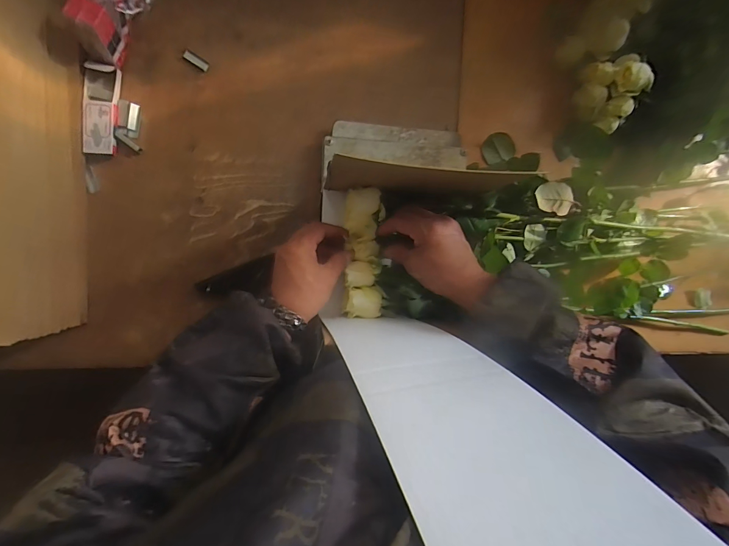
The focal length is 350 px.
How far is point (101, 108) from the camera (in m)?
0.47
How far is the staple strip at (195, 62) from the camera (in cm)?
50.2
